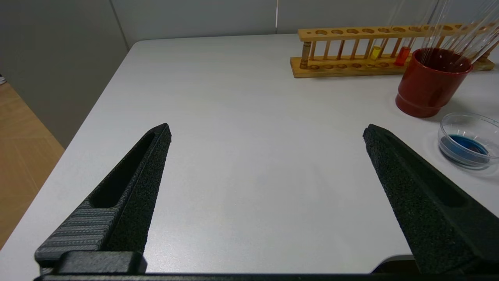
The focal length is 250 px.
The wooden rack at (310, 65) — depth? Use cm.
53.3 cm
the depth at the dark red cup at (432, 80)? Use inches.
14.9 in
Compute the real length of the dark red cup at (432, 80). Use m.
0.114 m
